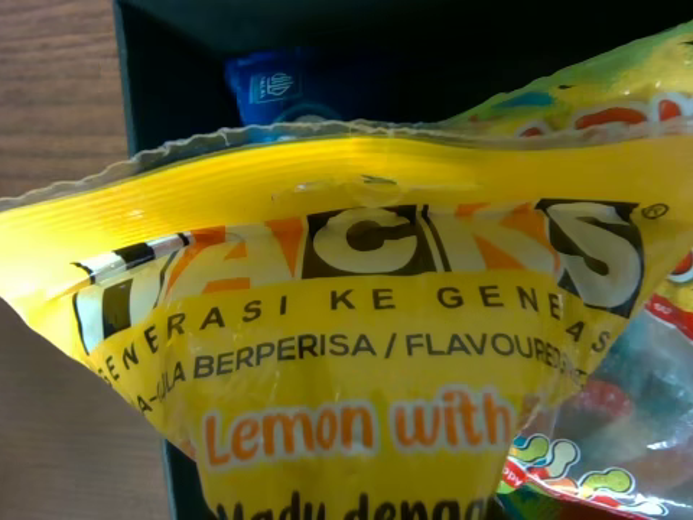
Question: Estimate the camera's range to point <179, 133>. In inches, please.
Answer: It's roughly 4.8 in from the lens.

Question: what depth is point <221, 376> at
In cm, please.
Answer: It's 7.1 cm away.

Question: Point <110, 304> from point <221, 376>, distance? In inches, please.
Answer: 1.2 in

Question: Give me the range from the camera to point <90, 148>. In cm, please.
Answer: The depth is 20.0 cm.

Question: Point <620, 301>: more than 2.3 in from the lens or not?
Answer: Yes.

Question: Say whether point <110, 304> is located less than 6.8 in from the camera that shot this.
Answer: Yes.

